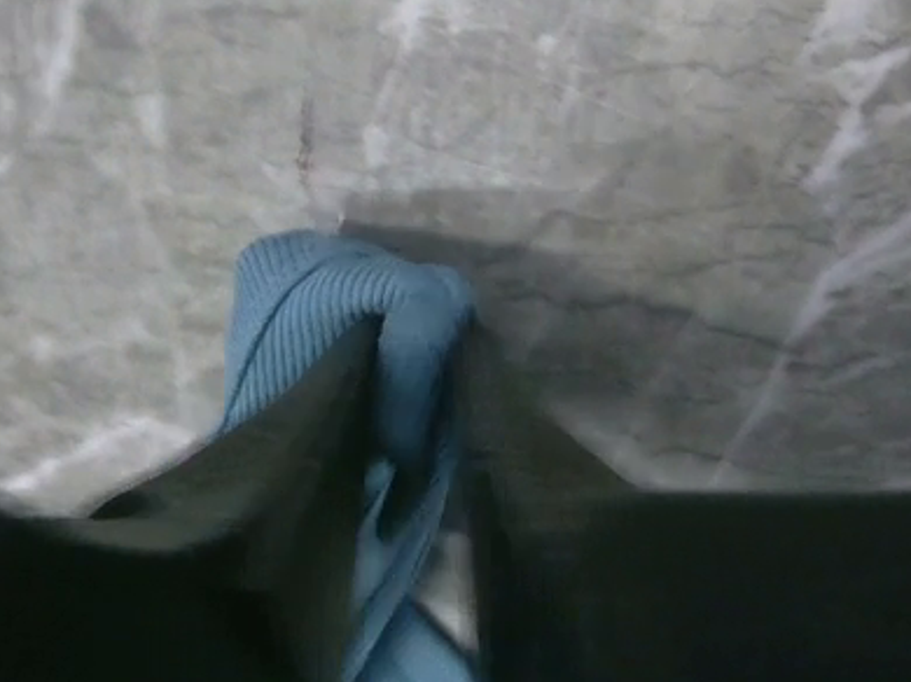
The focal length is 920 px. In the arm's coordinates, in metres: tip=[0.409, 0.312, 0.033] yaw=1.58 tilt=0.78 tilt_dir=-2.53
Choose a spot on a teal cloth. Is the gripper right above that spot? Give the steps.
Teal cloth: at (307, 286)
Where the gripper would land: (415, 338)
Offset right in the image ≈ -0.020 m
Offset up in the image ≈ 0.006 m
Image right, in the arm's axes = (cos(yaw), sin(yaw)) = (cos(1.58), sin(1.58)) = (-0.009, 1.000)
Image up, in the arm's axes = (-sin(yaw), cos(yaw)) = (-1.000, -0.009)
Move = offset right × image right + offset up × image up = -0.020 × (-0.009, 1.000) + 0.006 × (-1.000, -0.009) = (-0.006, -0.020) m
Target = tip + move = (0.409, 0.312) + (-0.006, -0.020) = (0.403, 0.292) m
Distance to move = √((-0.006)² + (-0.020)²) = 0.021 m
Lined up (within 0.02 m)? 0.021 ≥ 0.02, so no
